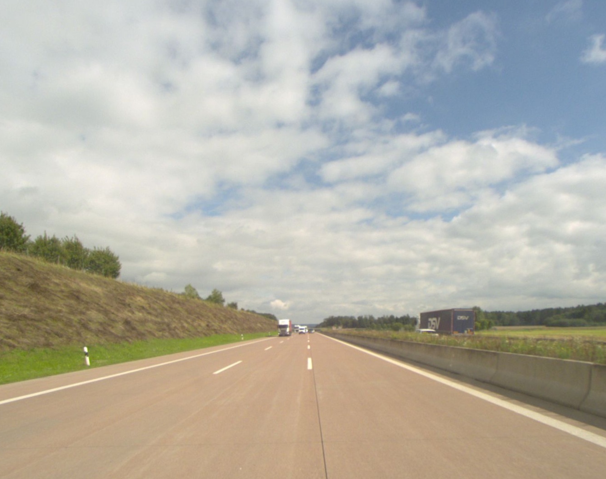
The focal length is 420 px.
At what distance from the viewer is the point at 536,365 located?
8436 millimetres

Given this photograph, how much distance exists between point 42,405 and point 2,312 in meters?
19.2

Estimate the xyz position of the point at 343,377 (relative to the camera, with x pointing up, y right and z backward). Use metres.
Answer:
(-4.53, 1.36, -13.10)

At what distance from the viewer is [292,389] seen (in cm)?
1080

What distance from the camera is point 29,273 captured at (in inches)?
1412

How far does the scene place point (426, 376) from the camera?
12.7m

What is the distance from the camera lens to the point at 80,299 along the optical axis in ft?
122

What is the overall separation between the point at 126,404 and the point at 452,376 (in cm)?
953

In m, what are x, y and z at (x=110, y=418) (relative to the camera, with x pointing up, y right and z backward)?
(-3.53, -3.86, -7.66)

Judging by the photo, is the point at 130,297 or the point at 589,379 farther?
the point at 130,297

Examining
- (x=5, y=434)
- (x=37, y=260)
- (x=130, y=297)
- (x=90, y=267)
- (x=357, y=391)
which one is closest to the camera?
(x=5, y=434)

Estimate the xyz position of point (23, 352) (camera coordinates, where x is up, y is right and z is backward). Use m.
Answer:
(-5.88, -14.70, -20.82)

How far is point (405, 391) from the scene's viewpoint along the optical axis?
986 centimetres

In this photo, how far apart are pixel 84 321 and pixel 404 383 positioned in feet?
95.1

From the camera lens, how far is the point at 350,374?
13.9 meters

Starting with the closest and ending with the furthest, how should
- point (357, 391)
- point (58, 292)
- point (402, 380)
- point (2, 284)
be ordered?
point (357, 391) → point (402, 380) → point (2, 284) → point (58, 292)

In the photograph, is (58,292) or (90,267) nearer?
(58,292)

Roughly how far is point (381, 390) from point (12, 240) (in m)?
46.6

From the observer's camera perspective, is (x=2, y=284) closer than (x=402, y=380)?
No

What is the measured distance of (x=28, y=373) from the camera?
701 inches

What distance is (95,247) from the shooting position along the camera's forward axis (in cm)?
6365

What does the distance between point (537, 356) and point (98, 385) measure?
1289cm

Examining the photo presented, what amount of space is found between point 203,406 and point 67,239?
58110 mm
